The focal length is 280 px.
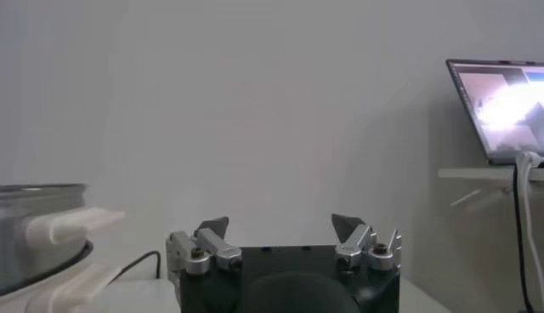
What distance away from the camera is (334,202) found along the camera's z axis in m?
0.630

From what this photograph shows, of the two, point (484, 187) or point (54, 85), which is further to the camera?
point (54, 85)

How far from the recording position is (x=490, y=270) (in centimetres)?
63.9

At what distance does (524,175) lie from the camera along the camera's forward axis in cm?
39.1

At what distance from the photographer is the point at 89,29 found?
0.622m

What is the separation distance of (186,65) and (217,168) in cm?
24.4

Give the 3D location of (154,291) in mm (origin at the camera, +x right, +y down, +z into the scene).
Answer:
(-232, 251, 539)

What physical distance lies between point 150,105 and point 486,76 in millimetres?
739

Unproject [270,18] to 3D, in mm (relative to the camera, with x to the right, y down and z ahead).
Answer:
(-7, -327, 637)

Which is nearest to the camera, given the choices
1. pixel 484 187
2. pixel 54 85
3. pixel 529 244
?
pixel 529 244

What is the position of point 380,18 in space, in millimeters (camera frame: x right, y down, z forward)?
(250, -336, 652)

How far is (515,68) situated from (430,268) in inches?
19.12

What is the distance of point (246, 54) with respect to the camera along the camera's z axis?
0.634 m

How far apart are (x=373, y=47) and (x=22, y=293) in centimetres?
71.0

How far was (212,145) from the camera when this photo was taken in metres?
0.631

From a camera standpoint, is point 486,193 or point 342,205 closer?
point 486,193

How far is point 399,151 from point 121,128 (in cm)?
63.4

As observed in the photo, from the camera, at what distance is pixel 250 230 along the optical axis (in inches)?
24.29

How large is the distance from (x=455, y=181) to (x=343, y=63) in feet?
1.120

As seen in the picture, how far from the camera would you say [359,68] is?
645 millimetres

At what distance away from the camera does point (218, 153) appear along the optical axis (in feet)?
2.071

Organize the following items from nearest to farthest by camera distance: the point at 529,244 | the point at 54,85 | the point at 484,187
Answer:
the point at 529,244 < the point at 484,187 < the point at 54,85
